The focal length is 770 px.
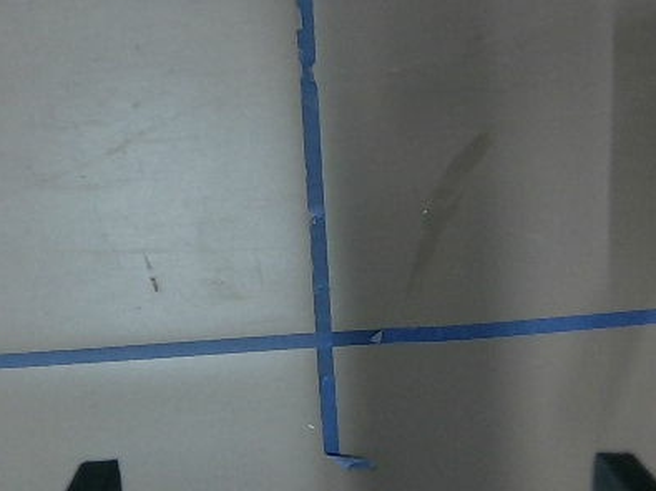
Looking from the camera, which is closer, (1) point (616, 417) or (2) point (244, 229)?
(2) point (244, 229)

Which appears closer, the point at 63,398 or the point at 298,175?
the point at 298,175

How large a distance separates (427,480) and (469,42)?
28.3cm

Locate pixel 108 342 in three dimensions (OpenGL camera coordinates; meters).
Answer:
(-0.138, -0.061, -0.483)

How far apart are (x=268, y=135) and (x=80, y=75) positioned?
114 mm

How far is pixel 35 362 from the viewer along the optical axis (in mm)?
485

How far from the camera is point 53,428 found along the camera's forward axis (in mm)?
499

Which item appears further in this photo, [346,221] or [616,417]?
[616,417]

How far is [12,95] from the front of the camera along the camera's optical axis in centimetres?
43.6

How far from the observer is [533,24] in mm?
436

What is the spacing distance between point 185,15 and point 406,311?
222mm

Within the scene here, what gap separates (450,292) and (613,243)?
10.2 centimetres

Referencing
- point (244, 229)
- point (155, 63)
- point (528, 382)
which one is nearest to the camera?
point (155, 63)

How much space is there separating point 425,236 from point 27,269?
0.245m

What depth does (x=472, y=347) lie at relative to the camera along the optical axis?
1.616 feet

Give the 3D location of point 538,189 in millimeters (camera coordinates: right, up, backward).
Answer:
(125, 33, -465)

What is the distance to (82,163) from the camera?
1.474ft

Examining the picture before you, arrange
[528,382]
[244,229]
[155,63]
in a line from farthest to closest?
[528,382] → [244,229] → [155,63]

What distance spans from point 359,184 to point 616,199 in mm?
154

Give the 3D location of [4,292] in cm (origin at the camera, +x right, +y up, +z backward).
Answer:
(-20.1, -2.9, -47.1)

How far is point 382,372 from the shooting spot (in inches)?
19.51

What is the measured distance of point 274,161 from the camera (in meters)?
0.453

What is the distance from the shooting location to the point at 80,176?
0.451 metres
